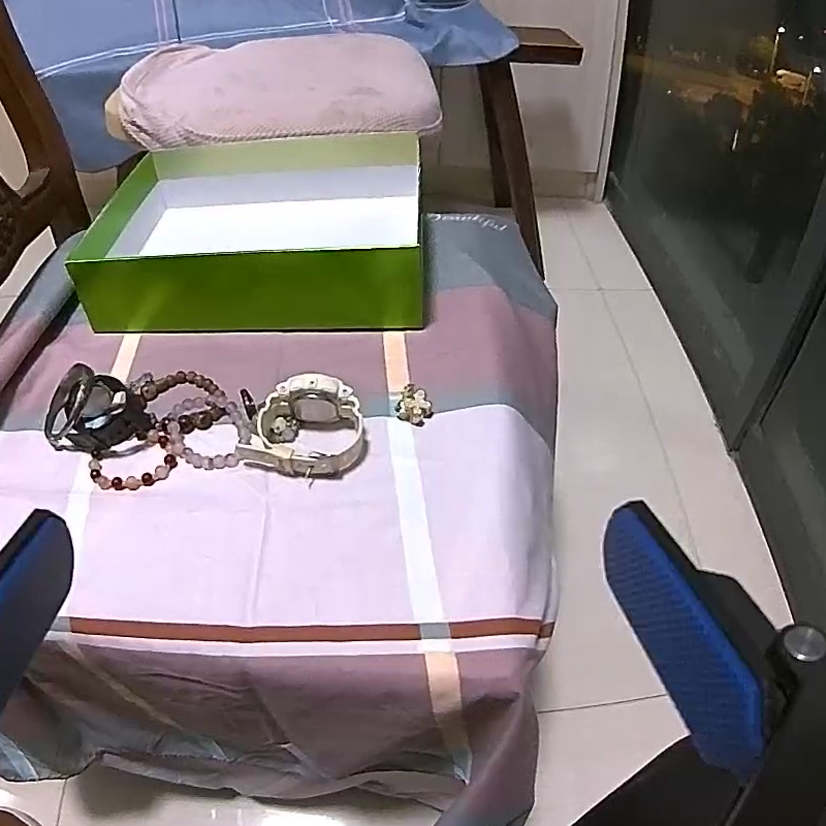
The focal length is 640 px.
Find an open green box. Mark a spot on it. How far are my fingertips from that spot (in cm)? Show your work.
Where the fingertips would meet: pixel (347, 506), depth ≈ 12.9 cm
Open green box: pixel (247, 279), depth ≈ 45.3 cm
Forward = object depth − fingertip depth = 45.3 − 12.9 = 32.4 cm
Right of the fingertips ≈ -6.9 cm
Down from the fingertips ≈ -7.4 cm
Total distance = √(forward² + right² + down²) = √(32.4² + (-6.9)² + (-7.4)²) = 33.9 cm
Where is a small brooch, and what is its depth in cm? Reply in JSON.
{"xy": [412, 405], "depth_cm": 40.2}
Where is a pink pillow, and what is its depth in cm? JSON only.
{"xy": [278, 89], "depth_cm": 69.6}
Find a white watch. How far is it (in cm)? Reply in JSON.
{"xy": [309, 424], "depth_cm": 41.0}
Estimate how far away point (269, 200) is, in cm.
62.7
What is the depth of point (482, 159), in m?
1.399
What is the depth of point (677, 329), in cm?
108.2
